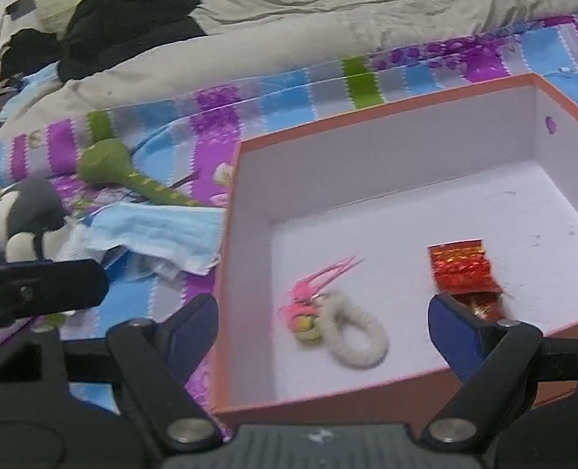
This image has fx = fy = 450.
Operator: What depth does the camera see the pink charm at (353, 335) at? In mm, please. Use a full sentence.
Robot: The estimated depth of the pink charm at (353, 335) from the camera is 386 mm.
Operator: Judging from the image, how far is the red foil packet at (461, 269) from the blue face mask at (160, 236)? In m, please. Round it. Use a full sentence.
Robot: The red foil packet at (461, 269) and the blue face mask at (160, 236) sit about 0.34 m from each other.
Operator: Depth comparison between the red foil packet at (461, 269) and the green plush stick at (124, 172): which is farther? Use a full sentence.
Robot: Comparing the green plush stick at (124, 172) and the red foil packet at (461, 269), the more distant object is the green plush stick.
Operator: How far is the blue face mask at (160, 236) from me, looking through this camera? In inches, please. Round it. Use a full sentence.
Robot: From the lens, the blue face mask at (160, 236) is about 20 in away.
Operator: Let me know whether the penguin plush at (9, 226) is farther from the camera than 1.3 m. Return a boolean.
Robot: False
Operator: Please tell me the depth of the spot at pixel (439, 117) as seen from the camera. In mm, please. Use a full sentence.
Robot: The camera is separated from the spot at pixel (439, 117) by 448 mm.
